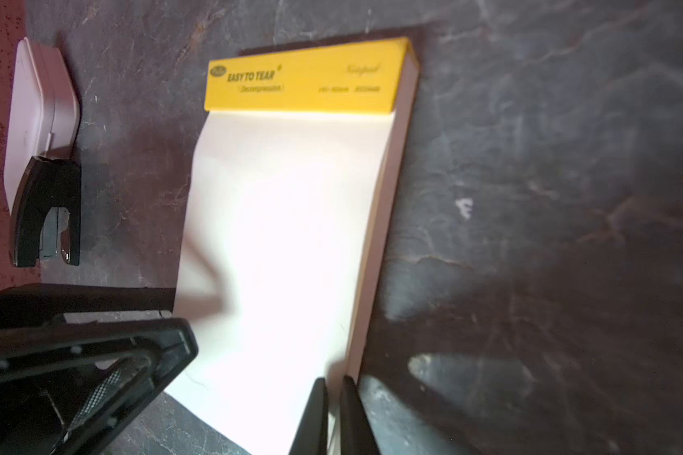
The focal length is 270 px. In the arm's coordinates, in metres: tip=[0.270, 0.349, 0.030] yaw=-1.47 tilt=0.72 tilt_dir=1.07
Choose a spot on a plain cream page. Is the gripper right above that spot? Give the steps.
Plain cream page: pixel (284, 171)
Spot straight below the gripper: (331, 395)
Offset right in the picture ≈ -0.020 m
Offset up in the picture ≈ 0.073 m
Picture right, in the arm's axes = (cos(yaw), sin(yaw)) = (cos(-1.47), sin(-1.47)) = (0.101, -0.995)
Picture up, in the arm's axes = (-sin(yaw), cos(yaw)) = (0.995, 0.101)
Move = offset right × picture right + offset up × picture up = -0.020 × (0.101, -0.995) + 0.073 × (0.995, 0.101) = (0.071, 0.027) m
Goal = tip + move = (0.270, 0.349) + (0.071, 0.027) = (0.341, 0.376) m
Length of the move = √(0.071² + 0.027²) = 0.076 m
Lined up (within 0.02 m)? 0.076 ≥ 0.02, so no
